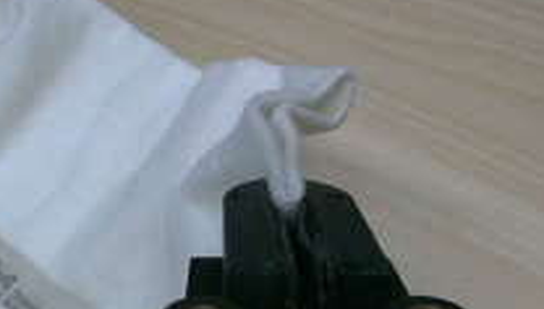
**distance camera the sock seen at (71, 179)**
17.1 centimetres.

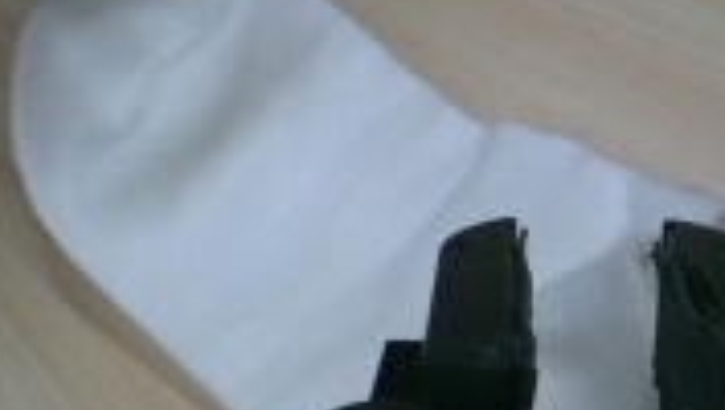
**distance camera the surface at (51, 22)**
21.0 centimetres.

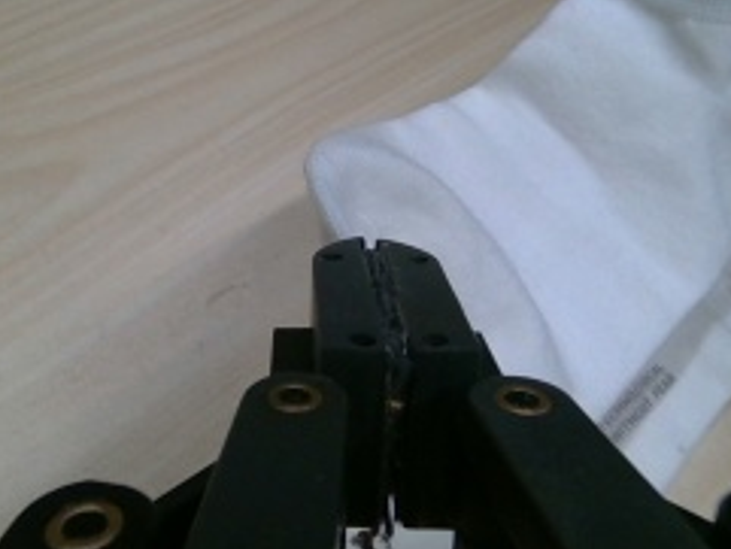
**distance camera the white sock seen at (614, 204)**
17.4 centimetres.

